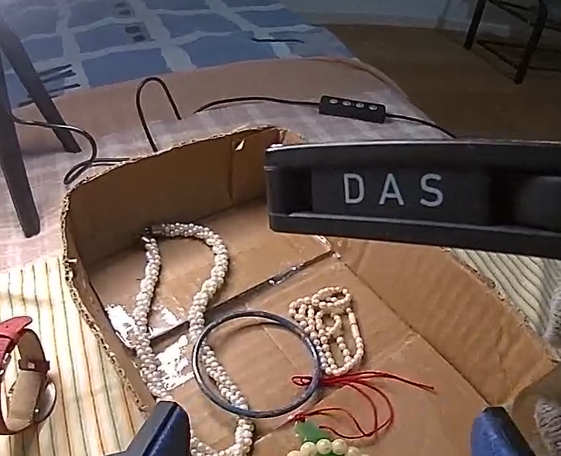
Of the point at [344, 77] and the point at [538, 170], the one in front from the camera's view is the point at [538, 170].
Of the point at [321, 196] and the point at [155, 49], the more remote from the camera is the point at [155, 49].
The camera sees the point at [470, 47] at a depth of 181.5 cm.
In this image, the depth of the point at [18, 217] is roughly 33.5 cm.
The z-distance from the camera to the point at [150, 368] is 24.3 cm.
